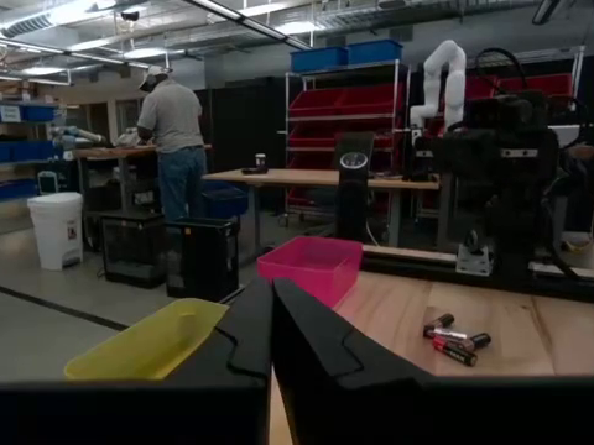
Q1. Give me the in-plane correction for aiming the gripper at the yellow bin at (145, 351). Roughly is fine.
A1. Shift 4 in left and 9 in down.

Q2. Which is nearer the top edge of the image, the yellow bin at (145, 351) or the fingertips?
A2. The fingertips are closer to the top edge than the yellow bin at (145, 351).

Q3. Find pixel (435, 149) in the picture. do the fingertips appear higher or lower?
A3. In the picture, the fingertips appear lower than pixel (435, 149).

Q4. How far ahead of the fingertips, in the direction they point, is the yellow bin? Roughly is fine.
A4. The yellow bin: 10 in.

